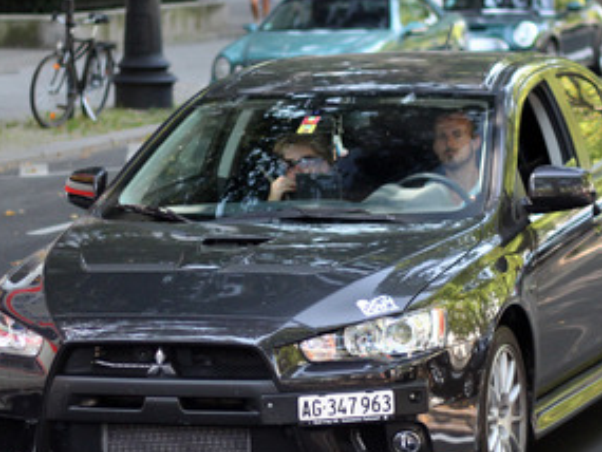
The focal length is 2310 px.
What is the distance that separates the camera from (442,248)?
306 inches

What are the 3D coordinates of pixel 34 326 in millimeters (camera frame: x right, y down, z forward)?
(-855, 322, 7408)

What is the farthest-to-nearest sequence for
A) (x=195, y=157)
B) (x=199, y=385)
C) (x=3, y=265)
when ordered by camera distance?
(x=3, y=265) > (x=195, y=157) > (x=199, y=385)

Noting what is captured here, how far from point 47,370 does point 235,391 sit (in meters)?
0.64

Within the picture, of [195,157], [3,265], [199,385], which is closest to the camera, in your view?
[199,385]

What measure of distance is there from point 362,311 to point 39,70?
1545 centimetres

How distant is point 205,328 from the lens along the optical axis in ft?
23.5

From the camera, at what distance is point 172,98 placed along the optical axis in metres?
24.3

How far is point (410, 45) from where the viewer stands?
23.8 m

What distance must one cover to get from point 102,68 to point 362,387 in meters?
16.8

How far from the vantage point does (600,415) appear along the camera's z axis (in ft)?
31.7

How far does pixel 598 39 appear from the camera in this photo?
98.4 ft

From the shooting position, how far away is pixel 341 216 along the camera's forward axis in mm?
8159

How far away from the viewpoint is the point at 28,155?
20.4 metres

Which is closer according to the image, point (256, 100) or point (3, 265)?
point (256, 100)

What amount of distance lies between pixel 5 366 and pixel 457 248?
5.14 feet

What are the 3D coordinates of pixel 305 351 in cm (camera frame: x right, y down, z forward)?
(1, 39, 716)

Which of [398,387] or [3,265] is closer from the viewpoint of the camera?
[398,387]

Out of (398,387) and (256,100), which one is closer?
(398,387)

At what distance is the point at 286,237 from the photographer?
7.88 m

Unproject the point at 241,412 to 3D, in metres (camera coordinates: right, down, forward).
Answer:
(-0.18, 0.58, 7.14)

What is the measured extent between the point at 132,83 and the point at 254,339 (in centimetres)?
1718

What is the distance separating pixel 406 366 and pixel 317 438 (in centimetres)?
36
